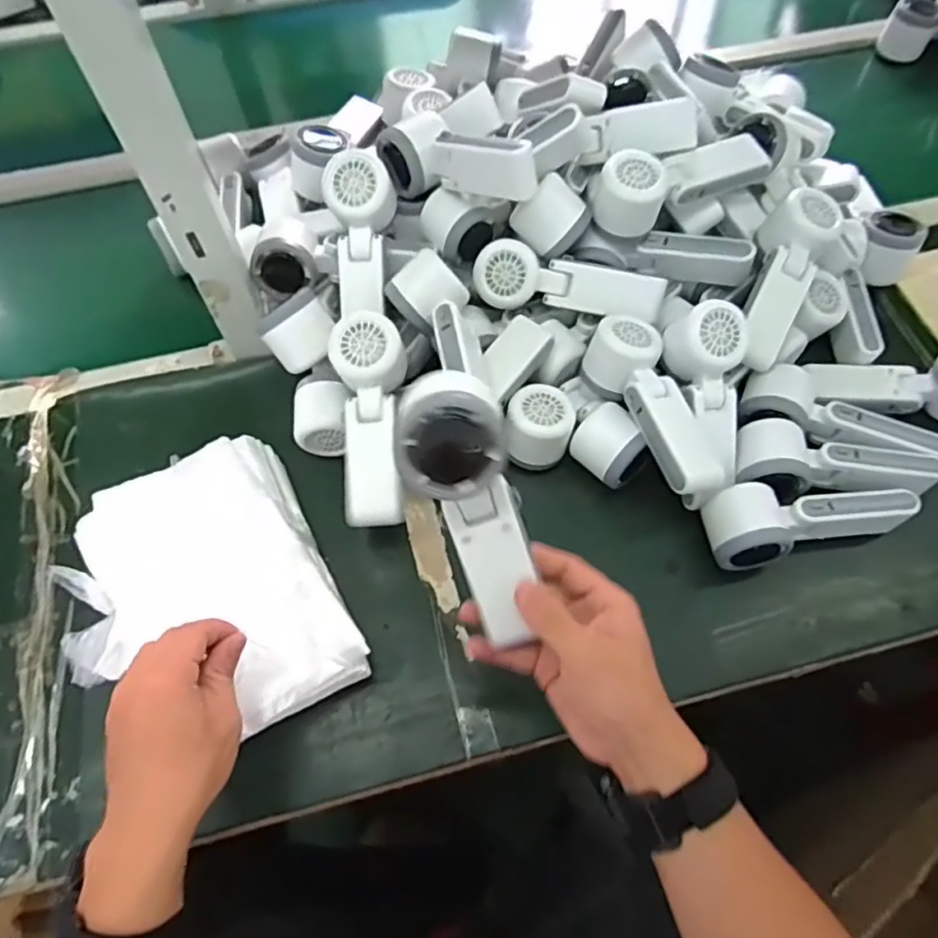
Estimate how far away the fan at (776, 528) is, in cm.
52.8
